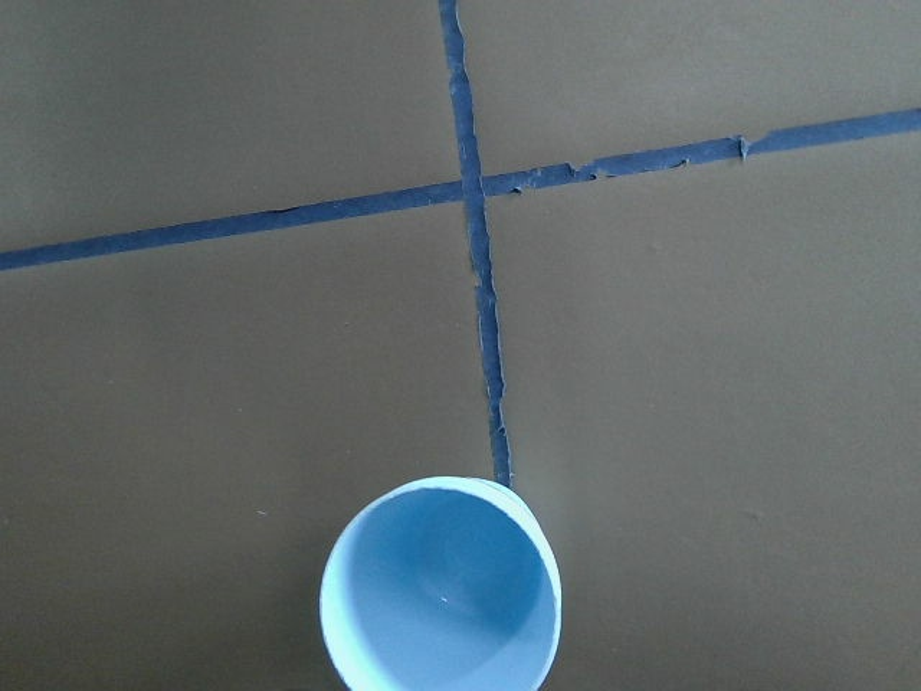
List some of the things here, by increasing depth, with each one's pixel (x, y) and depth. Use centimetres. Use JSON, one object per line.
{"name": "blue tape", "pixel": [707, 151], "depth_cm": 30.7}
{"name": "blue tape", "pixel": [461, 91], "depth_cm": 32.6}
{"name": "blue tape", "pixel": [360, 206], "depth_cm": 32.9}

